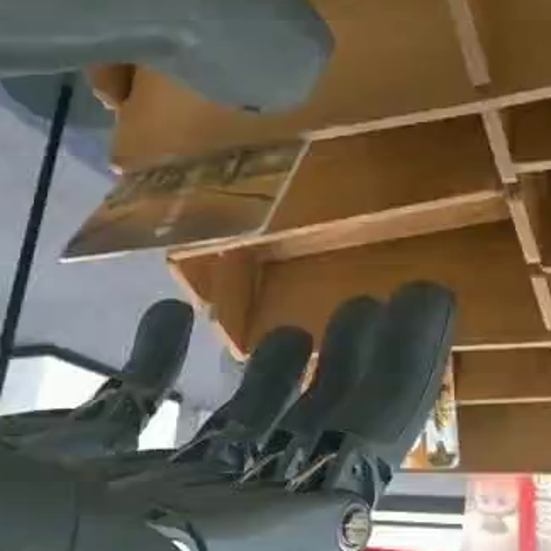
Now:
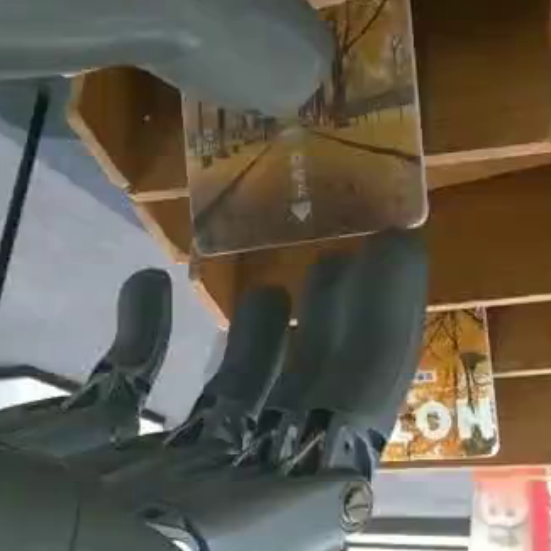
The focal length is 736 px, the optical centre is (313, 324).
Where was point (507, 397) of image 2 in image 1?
[466, 420]
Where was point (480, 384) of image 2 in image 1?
[444, 409]
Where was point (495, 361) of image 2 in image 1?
[457, 392]
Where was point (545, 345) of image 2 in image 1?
[500, 380]
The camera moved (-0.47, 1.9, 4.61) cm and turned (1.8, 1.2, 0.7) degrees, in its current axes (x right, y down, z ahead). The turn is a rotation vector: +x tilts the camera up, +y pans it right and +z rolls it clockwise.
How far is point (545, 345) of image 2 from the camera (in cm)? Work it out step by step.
Same point in image 1: (500, 380)
Lens distortion: small
Corrected for the turn = (500, 380) rotated by (-1.8, -1.2, -0.7) degrees = (485, 401)
Parallax in x = 485 - 545 = -60 px
Pixels from centre = 485 - 313 = 172 px
Depth = (focal length * move right - pixels from centre * move ahead) / parallax = (736 * (-0.47) - 172 * 4.61) / (-60) = (-345.92 - 792.92) / (-60) = -1138.84 / (-60) = 19.0 cm
